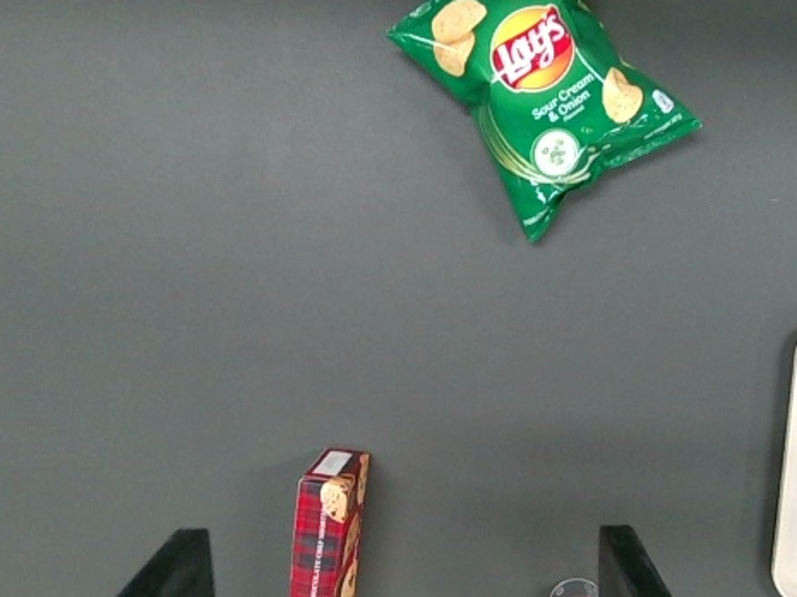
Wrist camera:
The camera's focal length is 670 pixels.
How far ahead of the fingertips is the box seen at (331,488), measured along the gripper's pointing direction?
=> Roughly 346 mm.
How far must the arm move sideways so the gripper is aligned with the box seen at (331,488)?
=> Left: 79 mm.
